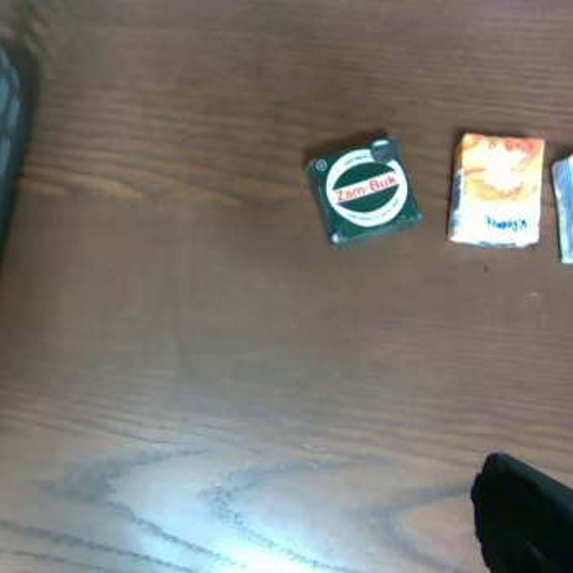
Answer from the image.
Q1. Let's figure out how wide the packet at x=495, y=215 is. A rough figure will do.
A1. Approximately 0.06 metres.

